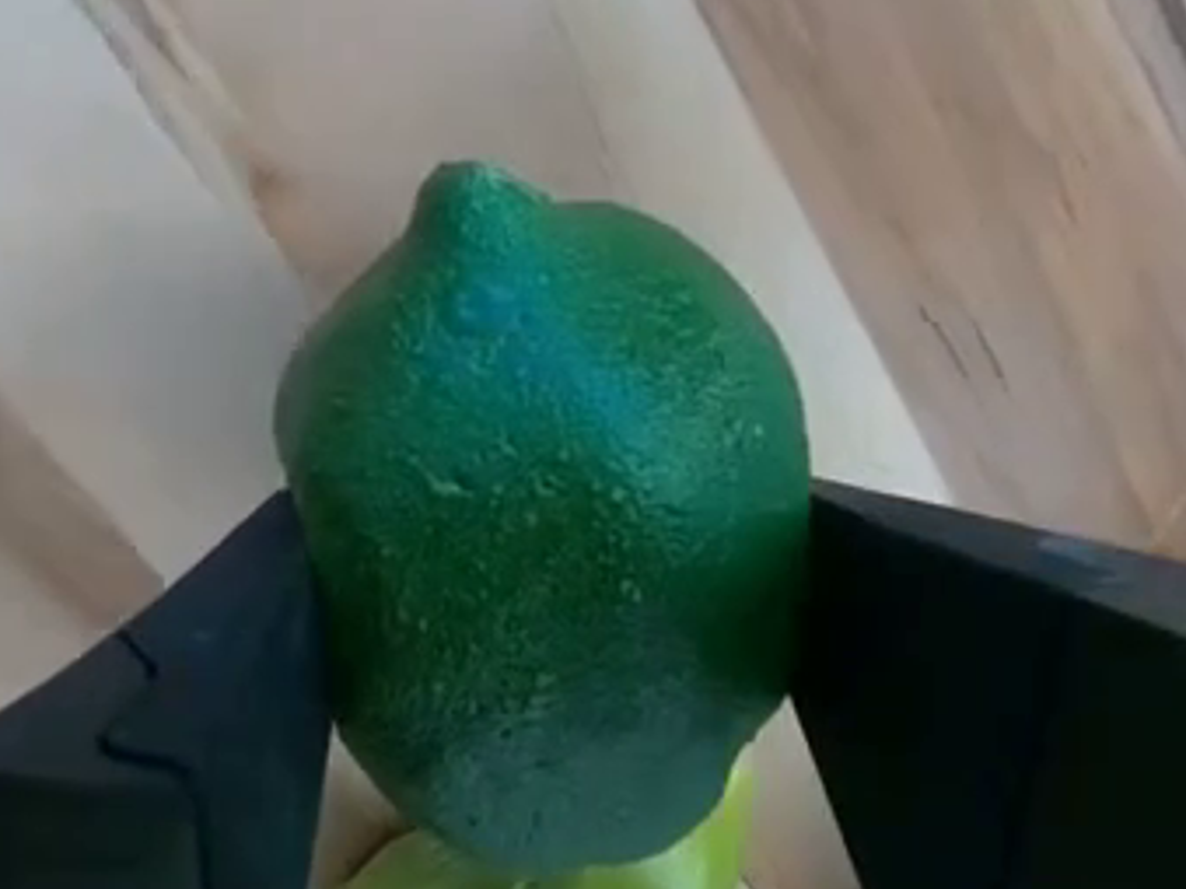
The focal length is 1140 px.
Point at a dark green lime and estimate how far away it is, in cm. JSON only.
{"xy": [544, 565], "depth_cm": 8.4}
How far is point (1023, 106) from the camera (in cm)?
12.0
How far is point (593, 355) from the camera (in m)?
0.086
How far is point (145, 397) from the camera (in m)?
0.132
